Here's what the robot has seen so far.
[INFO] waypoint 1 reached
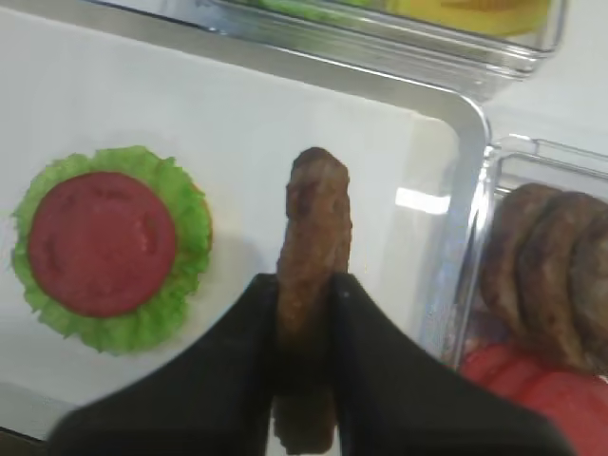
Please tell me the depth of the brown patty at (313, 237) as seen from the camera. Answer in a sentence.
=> It's roughly 11.7 centimetres from the lens.
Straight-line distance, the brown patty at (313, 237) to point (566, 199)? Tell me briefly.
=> Roughly 17.3 centimetres.
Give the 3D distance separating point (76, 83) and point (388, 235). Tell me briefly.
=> About 22.4 centimetres apart.
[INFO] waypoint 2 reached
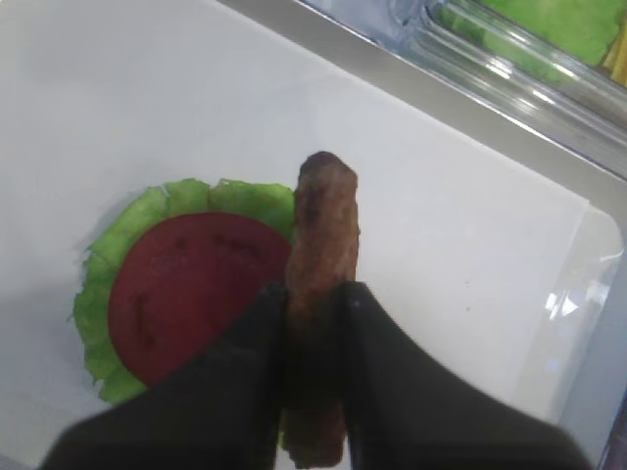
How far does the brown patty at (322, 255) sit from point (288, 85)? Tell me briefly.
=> Looks like 14.9 centimetres.
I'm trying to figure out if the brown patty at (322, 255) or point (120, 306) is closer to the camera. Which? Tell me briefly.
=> Should be the brown patty at (322, 255).
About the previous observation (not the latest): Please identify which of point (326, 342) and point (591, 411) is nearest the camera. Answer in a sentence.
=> Point (326, 342) is nearer the lens.
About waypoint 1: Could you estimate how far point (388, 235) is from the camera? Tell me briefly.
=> Somewhere near 28.7 centimetres.
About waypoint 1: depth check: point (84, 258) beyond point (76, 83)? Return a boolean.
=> false
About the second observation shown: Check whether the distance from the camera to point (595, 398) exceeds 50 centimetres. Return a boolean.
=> false
